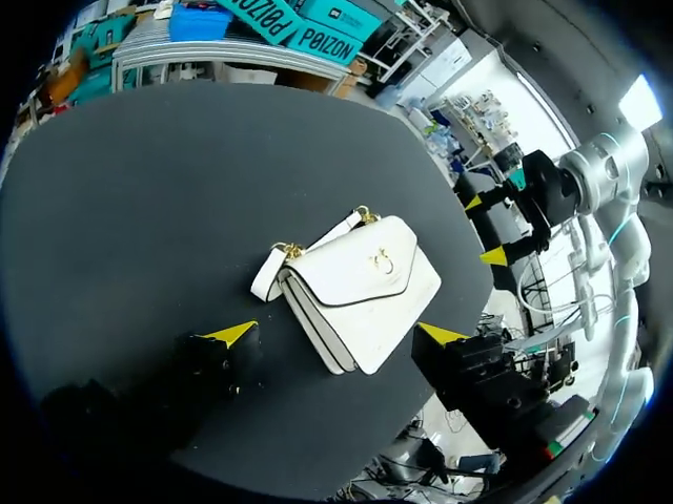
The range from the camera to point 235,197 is 24.4 centimeters.
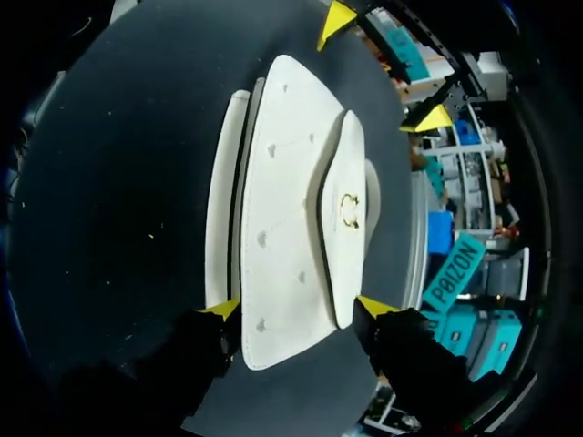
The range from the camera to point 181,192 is 11.0 centimeters.
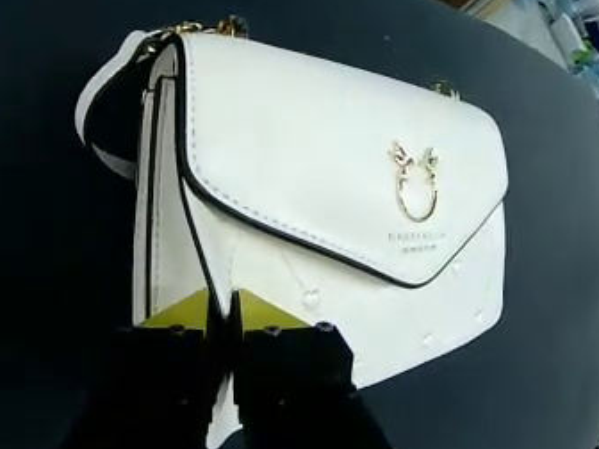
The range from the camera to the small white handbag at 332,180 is 13.7 centimeters.
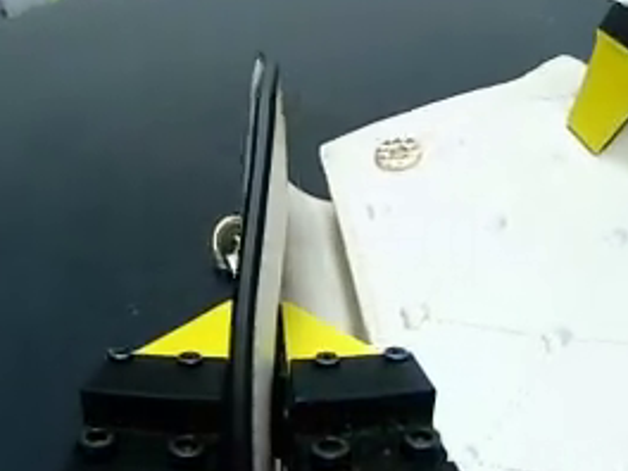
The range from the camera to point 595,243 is 14.2 centimeters.
